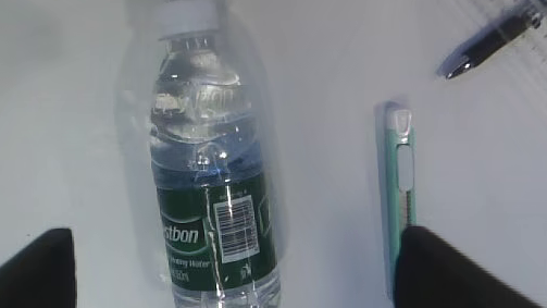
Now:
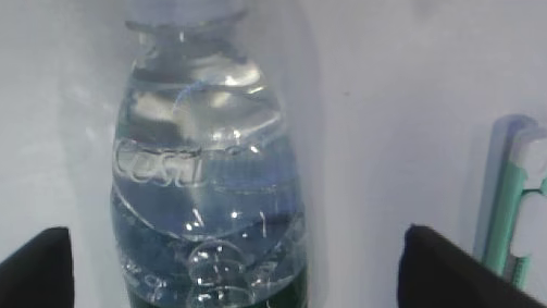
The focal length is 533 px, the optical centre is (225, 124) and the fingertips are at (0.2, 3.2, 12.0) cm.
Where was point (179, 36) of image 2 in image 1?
[186, 45]
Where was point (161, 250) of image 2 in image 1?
[178, 154]
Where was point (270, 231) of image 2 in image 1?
[240, 139]
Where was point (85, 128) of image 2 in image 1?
[130, 117]
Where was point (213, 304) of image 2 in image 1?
[209, 182]
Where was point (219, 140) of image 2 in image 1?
[208, 86]
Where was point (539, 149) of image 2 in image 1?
[401, 115]
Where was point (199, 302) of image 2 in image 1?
[201, 182]
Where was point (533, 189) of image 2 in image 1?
[403, 143]
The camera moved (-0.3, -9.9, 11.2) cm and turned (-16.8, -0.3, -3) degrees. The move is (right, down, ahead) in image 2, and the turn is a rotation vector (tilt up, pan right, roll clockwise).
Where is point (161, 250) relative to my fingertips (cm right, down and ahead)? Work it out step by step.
In image 1: (178, 154)
Lens distortion: small
Corrected for the turn = (178, 154) rotated by (16.8, 0.3, 3) degrees = (182, -7)
Disparity in y = -7 - 250 = -257 px
Pixels from centre = -7 - 124 = -131 px
Depth = (focal length * move down - pixels from centre * move ahead) / disparity = (533 * (-9.9) - (-131) * 11.2) / (-257) = (-5276.7 - (-1467.2)) / (-257) = -3809.5 / (-257) = 14.8 cm
Right of the camera = (x - centre x) * depth / focal length = (161 - 225) * 14.8 / 533 = -1.8 cm
Down from the camera = (y - centre y) * depth / focal length = (250 - 124) * 14.8 / 533 = 3.5 cm
From the fingertips = (right, down, depth) - fingertips = (-1.8, 3.5, 14.8) - (0.2, 3.2, 12.0) = (-2.0, 0.3, 2.8) cm
Between the fingers? no
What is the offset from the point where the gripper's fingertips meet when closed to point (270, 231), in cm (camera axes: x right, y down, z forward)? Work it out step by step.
In image 1: (240, 139)
Lens distortion: small
Corrected for the turn = (240, 139) rotated by (16.8, 0.3, 3) degrees = (247, -20)
Disparity in y = -20 - 231 = -251 px
Pixels from centre = -20 - 124 = -144 px
Depth = (focal length * move down - pixels from centre * move ahead) / disparity = (533 * (-9.9) - (-144) * 11.2) / (-251) = (-5276.7 - (-1612.8)) / (-251) = -3663.9 / (-251) = 14.6 cm
Right of the camera = (x - centre x) * depth / focal length = (270 - 225) * 14.6 / 533 = 1.2 cm
Down from the camera = (y - centre y) * depth / focal length = (231 - 124) * 14.6 / 533 = 2.9 cm
From the fingertips = (right, down, depth) - fingertips = (1.2, 2.9, 14.6) - (0.2, 3.2, 12.0) = (1.0, -0.3, 2.6) cm
Between the fingers? no
